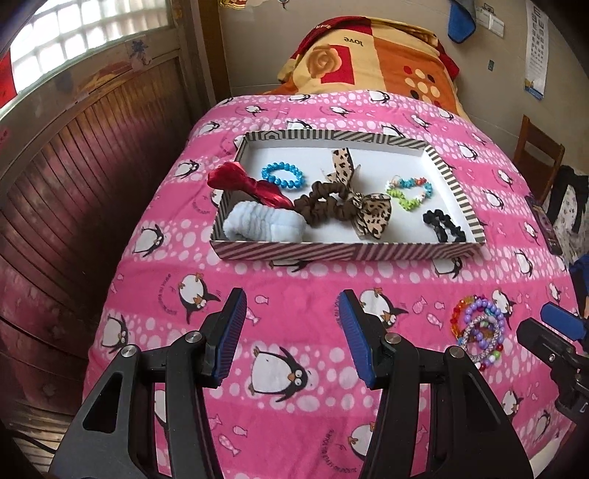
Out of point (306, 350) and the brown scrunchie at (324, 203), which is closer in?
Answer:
Point (306, 350)
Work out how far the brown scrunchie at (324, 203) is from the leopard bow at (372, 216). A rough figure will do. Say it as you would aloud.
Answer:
Six centimetres
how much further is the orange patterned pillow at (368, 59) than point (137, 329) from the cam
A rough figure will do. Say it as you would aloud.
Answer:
Twenty-six centimetres
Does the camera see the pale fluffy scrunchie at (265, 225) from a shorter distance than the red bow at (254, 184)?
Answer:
Yes
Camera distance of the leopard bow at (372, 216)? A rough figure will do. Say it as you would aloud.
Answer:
Twenty-five centimetres
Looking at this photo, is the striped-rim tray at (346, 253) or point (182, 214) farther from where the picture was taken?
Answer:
Point (182, 214)
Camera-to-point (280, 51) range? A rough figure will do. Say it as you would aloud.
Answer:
Fifty-eight centimetres
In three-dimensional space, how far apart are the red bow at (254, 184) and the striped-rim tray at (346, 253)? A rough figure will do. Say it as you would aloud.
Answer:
Thirteen centimetres
